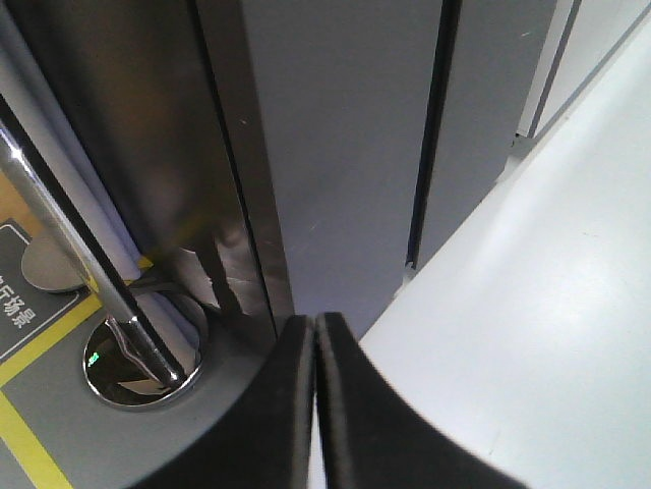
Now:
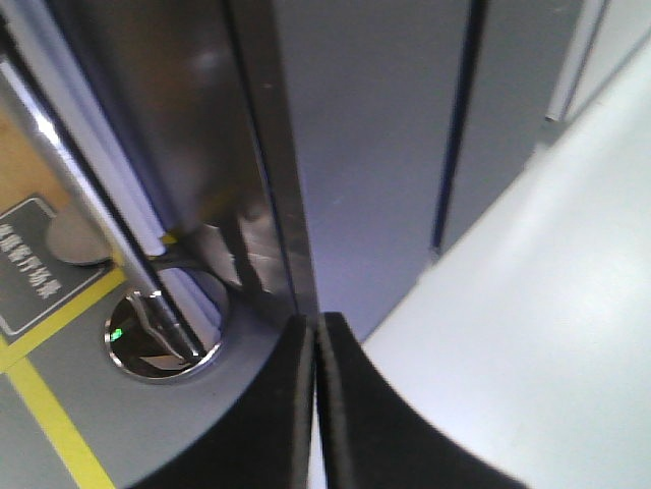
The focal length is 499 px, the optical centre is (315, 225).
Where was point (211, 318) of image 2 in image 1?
[190, 341]
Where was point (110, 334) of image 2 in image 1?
[87, 360]
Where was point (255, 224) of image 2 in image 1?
[233, 250]
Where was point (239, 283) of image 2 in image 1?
[218, 306]
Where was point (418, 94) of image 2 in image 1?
[389, 120]
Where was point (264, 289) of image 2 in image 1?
[243, 312]
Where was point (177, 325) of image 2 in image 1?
[155, 350]
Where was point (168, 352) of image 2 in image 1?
[147, 377]
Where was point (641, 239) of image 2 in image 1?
[609, 251]
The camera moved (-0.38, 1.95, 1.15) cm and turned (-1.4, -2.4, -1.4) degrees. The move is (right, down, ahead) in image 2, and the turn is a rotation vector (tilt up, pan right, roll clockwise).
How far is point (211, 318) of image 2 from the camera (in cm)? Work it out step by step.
Same point in image 1: (190, 341)
Lens distortion: small
With the camera's turn undone = (190, 341) rotated by (1.4, 2.4, 1.4) degrees = (210, 324)
Parallax in y = 324 - 318 = 6 px, too small to triangulate
Depth ≈ 123.5 cm
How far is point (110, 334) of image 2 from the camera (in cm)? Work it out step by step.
Same point in image 1: (87, 360)
Lens distortion: small
With the camera's turn undone = (87, 360) rotated by (1.4, 2.4, 1.4) degrees = (110, 339)
Parallax in y = 339 - 334 = 5 px, too small to triangulate
Depth ≈ 126.3 cm
